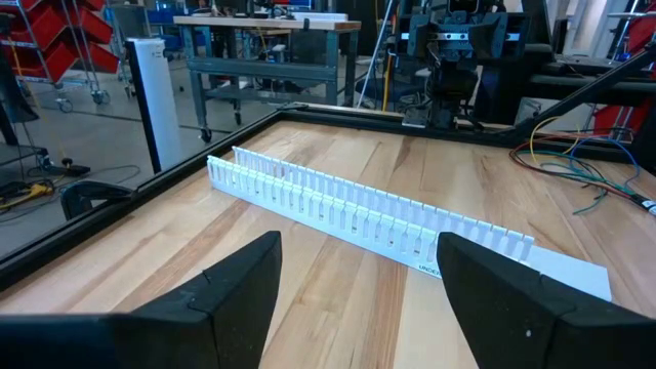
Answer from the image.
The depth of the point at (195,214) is 0.396 meters.
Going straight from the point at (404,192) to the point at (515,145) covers 0.284 meters.
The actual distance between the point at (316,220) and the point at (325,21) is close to 1.354 meters.
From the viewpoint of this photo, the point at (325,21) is 1.478 meters away.
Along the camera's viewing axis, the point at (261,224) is 0.382 meters out.
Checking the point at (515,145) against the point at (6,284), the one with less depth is the point at (6,284).
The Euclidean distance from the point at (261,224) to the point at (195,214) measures 0.085 meters.
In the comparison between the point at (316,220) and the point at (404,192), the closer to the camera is the point at (316,220).
